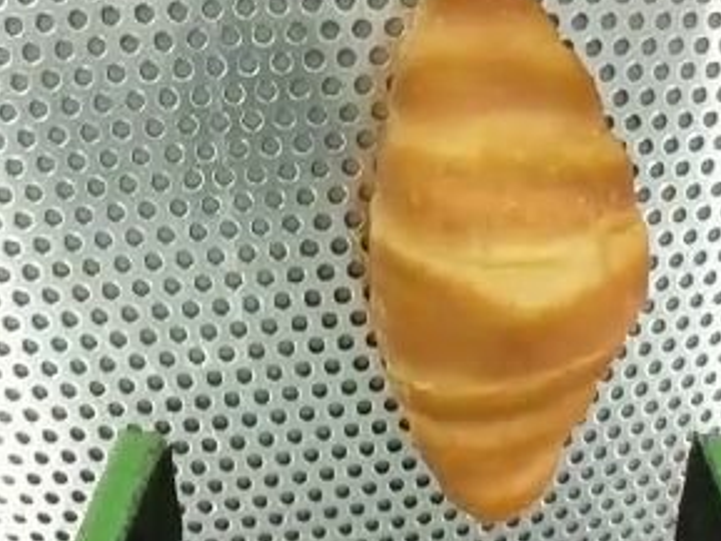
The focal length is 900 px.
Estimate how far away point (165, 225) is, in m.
0.222
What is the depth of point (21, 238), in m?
0.216
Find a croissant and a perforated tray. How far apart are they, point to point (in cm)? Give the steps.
Croissant: pixel (505, 233), depth ≈ 19.3 cm
Perforated tray: pixel (3, 83), depth ≈ 20.4 cm
Difference in the image plane ≈ 12.6 cm
Depth difference = 20.4 - 19.3 = 1.1 cm
Total distance = √(difference in the image plane² + depth difference²) = √(12.6² + 1.1²) = 12.6 cm
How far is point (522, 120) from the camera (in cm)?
19.4
